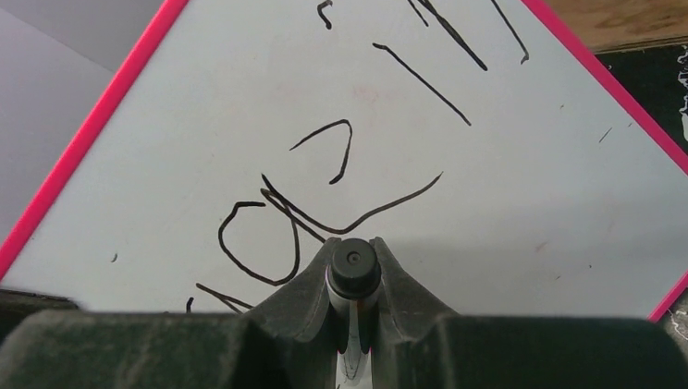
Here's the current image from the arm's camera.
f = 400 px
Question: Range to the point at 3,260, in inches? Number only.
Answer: 5.9

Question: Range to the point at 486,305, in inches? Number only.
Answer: 7.4

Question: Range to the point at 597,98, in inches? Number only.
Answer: 6.7

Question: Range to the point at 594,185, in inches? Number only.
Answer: 7.1

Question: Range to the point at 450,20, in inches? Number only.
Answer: 6.1

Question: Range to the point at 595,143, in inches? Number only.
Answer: 6.9

